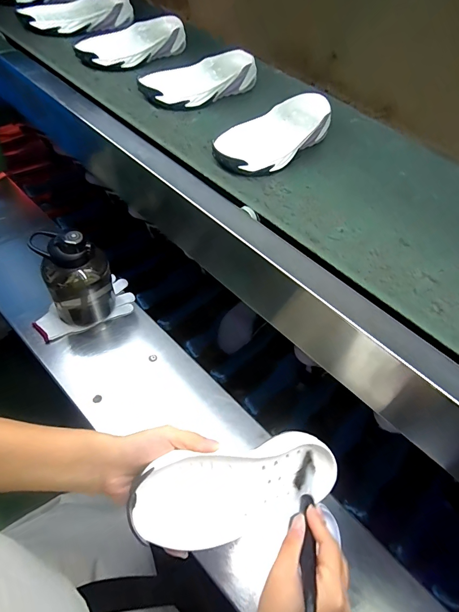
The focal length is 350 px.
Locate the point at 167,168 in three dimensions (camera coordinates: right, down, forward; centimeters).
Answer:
(-7.5, -16.5, 41.8)

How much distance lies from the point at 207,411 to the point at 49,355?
12.38 inches

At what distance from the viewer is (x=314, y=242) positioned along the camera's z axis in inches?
15.72

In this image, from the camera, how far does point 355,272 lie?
37.9 cm

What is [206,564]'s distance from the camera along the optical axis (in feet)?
1.679

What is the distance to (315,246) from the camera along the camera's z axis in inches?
15.56

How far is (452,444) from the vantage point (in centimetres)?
63.9

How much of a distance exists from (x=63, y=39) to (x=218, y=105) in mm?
235

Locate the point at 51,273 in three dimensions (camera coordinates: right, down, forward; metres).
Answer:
(-0.308, -0.055, 0.600)

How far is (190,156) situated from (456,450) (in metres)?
0.676

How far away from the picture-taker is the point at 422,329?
13.64 inches

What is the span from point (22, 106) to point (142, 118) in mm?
260

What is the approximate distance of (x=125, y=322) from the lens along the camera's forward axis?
710 mm

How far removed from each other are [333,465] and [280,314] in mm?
450

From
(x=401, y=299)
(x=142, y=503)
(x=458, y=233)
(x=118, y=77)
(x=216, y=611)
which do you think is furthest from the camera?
(x=216, y=611)

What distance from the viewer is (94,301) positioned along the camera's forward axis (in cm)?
68.7

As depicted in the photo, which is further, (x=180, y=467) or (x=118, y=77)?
(x=118, y=77)

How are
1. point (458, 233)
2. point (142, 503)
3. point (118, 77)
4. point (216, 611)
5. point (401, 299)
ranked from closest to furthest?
point (142, 503) < point (401, 299) < point (458, 233) < point (118, 77) < point (216, 611)

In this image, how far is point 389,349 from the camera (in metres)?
0.328

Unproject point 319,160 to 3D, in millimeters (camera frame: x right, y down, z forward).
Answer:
(125, -203, 483)

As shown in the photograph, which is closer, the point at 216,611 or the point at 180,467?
the point at 180,467

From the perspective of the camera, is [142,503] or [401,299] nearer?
[142,503]

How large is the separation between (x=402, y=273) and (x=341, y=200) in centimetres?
12.3
